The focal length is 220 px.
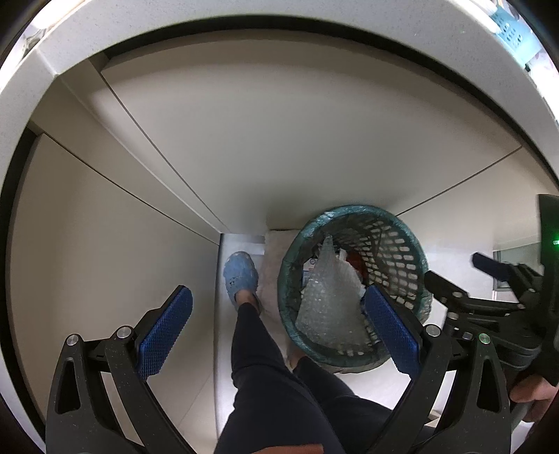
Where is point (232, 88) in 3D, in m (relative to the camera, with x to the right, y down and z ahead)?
(-0.031, -0.098, 0.123)

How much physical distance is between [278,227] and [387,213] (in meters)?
0.292

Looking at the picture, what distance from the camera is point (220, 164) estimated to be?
241mm

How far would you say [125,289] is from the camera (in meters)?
0.209

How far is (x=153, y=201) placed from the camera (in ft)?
0.896

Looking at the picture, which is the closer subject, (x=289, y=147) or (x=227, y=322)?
(x=289, y=147)

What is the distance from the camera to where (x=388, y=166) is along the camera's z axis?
0.213 m

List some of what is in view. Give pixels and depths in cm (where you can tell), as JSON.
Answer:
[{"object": "blue shoe", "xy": [241, 274], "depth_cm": 75.0}, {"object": "red net bag", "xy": [356, 260]}, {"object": "pale mat", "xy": [270, 265]}]

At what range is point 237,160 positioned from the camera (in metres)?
0.231

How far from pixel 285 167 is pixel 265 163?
0.024m

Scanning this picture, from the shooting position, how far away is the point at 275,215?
460 mm

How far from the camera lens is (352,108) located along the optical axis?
13.6 cm

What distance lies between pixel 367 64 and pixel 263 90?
0.071 metres

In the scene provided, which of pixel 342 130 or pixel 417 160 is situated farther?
pixel 417 160

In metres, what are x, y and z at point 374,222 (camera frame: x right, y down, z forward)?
(0.182, -0.013, 0.374)

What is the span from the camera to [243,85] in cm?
12.0

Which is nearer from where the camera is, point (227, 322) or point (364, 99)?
point (364, 99)

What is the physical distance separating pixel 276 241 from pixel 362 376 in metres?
0.754
